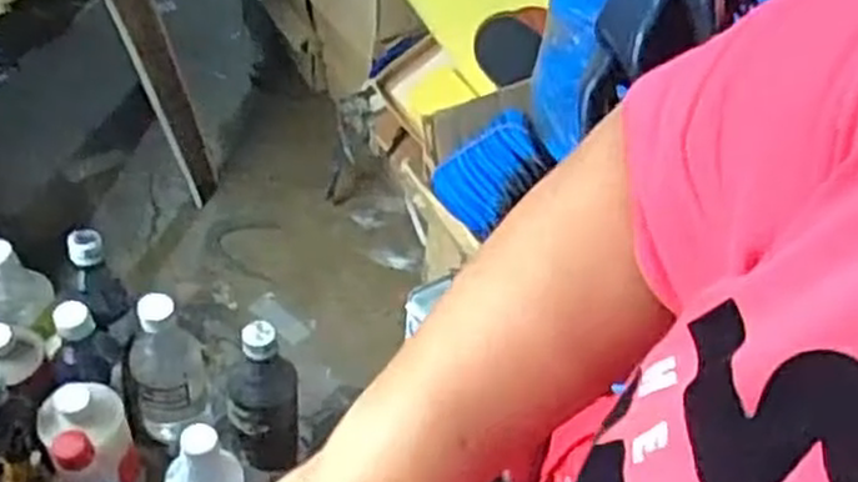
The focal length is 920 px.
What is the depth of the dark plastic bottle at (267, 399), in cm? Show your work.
Opposite edges: (260, 320), (265, 479)
Actual size ≈ 15.6 cm
Size in pixels = √((265 − 260)² + (479 − 320)²) = 159 px
Distance = focal length × actual size / size in pixels = 920 × 15.6 / 159 = 90.3 cm
